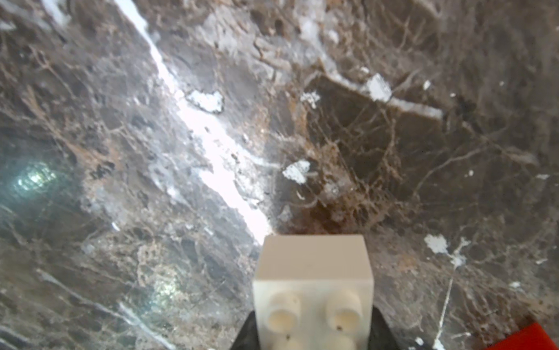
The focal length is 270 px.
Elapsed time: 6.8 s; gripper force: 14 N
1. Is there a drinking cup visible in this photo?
No, there is not.
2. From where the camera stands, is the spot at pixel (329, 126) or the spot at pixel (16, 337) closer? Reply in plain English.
The spot at pixel (329, 126), it seems.
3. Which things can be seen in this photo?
A white studded brick, part of a red object, dark gripper fingertips and a brown marbled surface are visible.
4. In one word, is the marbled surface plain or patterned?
Patterned
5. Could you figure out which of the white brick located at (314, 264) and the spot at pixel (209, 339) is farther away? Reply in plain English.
That would be the spot at pixel (209, 339).
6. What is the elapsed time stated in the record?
6.8 s
